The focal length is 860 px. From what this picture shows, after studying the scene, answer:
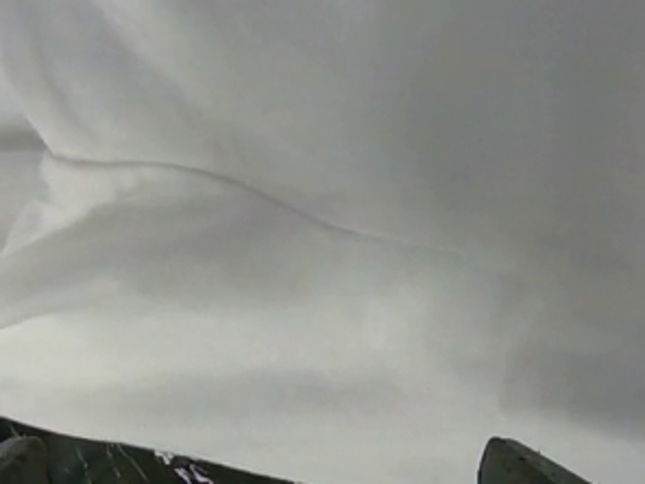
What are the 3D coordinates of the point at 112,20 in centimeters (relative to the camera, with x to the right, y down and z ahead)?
(-4.0, -4.1, 16.4)

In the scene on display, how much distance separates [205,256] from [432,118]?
65 mm

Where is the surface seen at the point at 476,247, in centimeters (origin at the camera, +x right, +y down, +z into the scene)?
(2.7, 0.1, 15.1)

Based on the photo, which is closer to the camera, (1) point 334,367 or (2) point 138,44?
(2) point 138,44

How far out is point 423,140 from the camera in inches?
5.70

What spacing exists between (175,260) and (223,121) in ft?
0.128

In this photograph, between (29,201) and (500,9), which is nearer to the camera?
(500,9)

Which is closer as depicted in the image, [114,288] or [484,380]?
[484,380]

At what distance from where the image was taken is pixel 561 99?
5.11 inches

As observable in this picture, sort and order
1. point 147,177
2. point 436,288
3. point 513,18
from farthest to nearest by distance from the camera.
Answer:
1. point 147,177
2. point 436,288
3. point 513,18

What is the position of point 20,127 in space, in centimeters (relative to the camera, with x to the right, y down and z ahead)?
(-6.9, -2.6, 19.4)

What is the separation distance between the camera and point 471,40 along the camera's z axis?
0.432 feet

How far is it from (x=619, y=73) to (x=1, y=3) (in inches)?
4.73

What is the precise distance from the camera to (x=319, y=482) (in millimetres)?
211

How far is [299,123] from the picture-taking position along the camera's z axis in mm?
155

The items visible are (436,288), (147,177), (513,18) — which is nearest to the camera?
(513,18)

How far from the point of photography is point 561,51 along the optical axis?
4.97 inches

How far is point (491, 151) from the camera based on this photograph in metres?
0.140

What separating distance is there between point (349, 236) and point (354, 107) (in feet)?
0.089

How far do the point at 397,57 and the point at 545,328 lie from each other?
0.054 metres

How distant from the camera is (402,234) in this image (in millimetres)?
158

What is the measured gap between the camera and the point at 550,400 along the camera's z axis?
0.528ft
